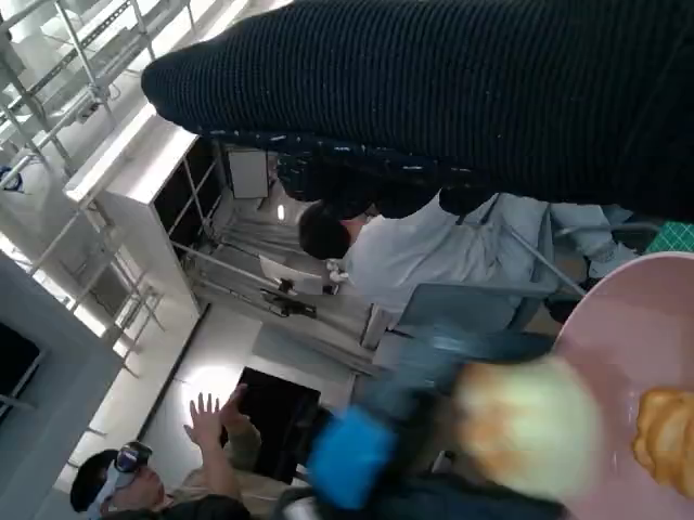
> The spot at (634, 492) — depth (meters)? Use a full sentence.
The estimated depth of the spot at (634, 492) from the camera is 0.263 m.
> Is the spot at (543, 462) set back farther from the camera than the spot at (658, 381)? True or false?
false
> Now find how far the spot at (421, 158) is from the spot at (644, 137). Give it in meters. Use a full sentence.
A straight line from the spot at (644, 137) to the spot at (421, 158) would be 0.035 m long.
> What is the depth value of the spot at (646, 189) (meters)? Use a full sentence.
The depth at the spot at (646, 189) is 0.070 m.
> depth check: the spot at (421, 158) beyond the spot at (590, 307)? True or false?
false
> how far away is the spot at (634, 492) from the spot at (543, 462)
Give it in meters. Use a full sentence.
The distance of the spot at (543, 462) from the spot at (634, 492) is about 0.171 m.
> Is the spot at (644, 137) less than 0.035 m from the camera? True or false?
false
